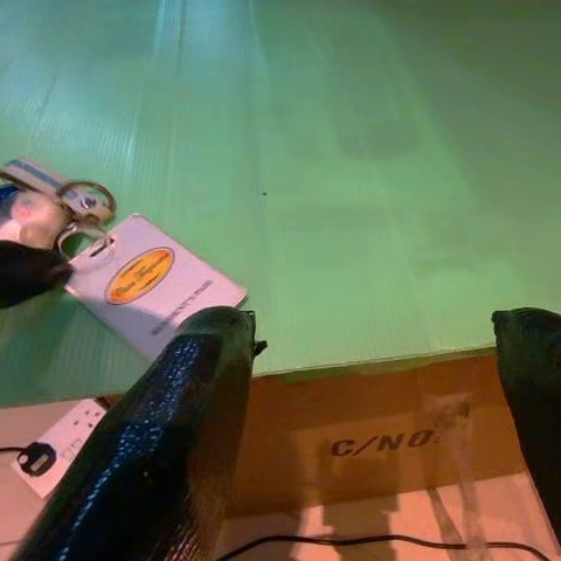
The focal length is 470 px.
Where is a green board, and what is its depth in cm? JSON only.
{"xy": [407, 168], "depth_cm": 28.6}
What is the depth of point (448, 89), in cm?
35.4
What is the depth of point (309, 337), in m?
0.204
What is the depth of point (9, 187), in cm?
23.2
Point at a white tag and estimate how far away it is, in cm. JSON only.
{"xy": [145, 283], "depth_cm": 21.2}
